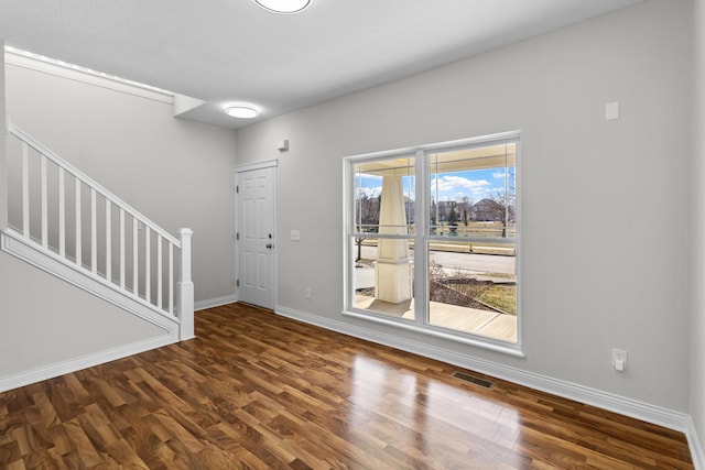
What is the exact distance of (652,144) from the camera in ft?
7.34

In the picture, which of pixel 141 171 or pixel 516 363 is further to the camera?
pixel 141 171

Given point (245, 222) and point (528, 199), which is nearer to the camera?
point (528, 199)

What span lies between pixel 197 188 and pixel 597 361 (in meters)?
5.02

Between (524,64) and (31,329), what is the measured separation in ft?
14.8

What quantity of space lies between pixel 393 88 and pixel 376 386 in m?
2.80

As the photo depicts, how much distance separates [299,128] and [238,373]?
3.00 m

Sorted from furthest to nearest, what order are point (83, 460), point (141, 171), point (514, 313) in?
point (141, 171) → point (514, 313) → point (83, 460)

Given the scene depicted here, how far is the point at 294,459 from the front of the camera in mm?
1921

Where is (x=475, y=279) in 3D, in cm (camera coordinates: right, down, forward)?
(112, 40, 321)

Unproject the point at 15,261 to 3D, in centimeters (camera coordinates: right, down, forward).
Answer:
(-268, 21, 280)

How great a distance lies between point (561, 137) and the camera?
2.58 metres

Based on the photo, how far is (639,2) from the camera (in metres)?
2.27

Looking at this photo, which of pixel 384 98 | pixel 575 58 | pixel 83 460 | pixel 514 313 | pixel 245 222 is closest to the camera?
pixel 83 460

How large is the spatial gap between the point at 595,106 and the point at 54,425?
417cm

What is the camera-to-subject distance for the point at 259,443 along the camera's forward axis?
2.07 metres

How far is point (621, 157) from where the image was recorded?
2.34 meters

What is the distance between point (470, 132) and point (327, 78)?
1528mm

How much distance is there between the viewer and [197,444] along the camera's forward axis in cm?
206

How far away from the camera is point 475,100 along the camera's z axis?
3002mm

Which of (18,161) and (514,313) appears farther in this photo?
(18,161)

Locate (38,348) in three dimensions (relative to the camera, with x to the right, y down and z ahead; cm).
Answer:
(-259, 93, 289)

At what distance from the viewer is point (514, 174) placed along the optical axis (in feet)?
9.55
